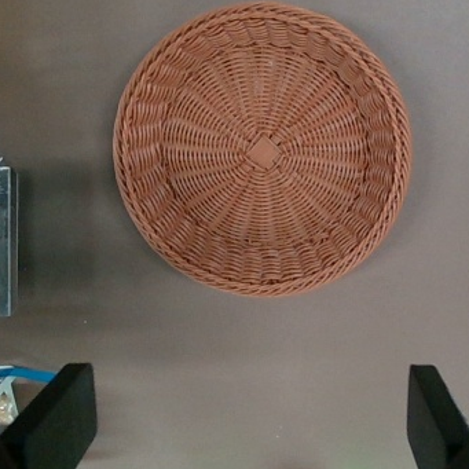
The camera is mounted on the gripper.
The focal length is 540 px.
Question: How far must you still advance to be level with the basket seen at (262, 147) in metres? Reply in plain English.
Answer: Moving straight along its axis, the tool tip reaches the level of the basket seen at (262, 147) after 0.412 m.

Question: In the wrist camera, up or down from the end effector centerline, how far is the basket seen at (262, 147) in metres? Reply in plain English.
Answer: Looking through the wrist camera, the vertical separation between the gripper's forward line and the basket seen at (262, 147) is 0.042 m up.

